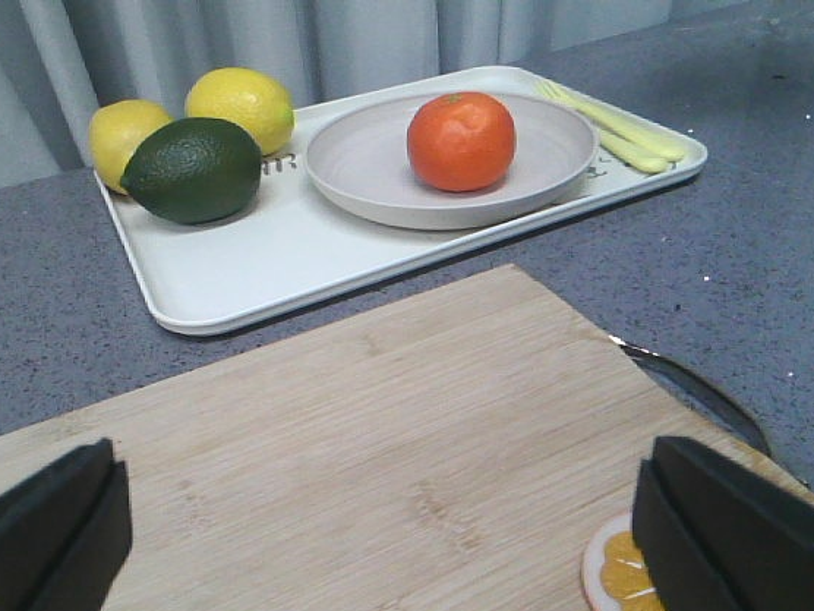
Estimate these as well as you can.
The span of the orange at 461,132 from edge to edge is 0.067 m.
